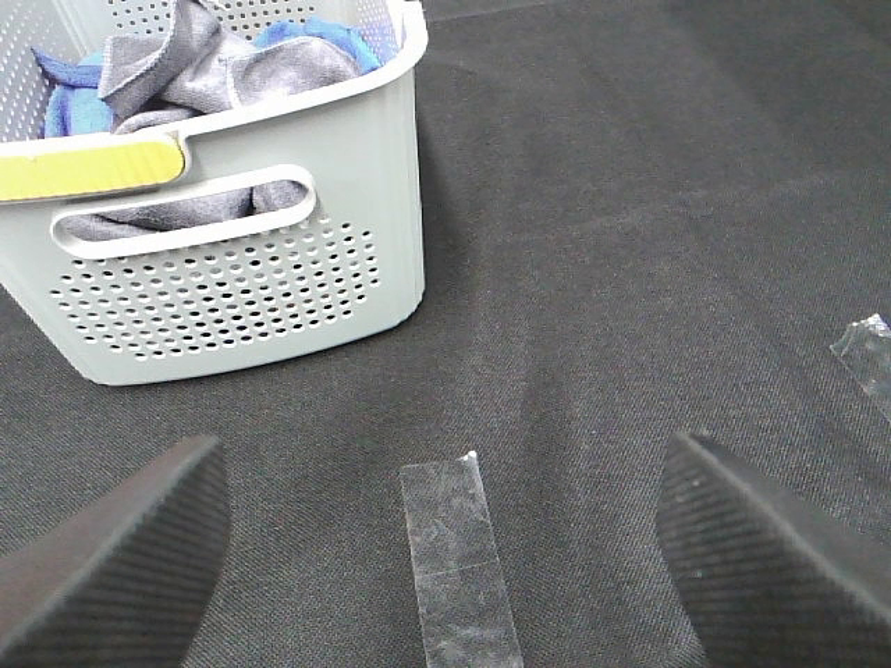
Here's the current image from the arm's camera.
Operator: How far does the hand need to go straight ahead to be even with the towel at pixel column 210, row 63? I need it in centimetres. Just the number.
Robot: 38.5
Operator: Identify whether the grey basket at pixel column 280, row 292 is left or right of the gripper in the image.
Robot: left
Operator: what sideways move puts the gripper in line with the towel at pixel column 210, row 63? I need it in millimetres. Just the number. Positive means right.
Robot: -148
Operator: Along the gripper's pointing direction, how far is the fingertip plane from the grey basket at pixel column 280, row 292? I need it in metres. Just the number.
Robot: 0.264
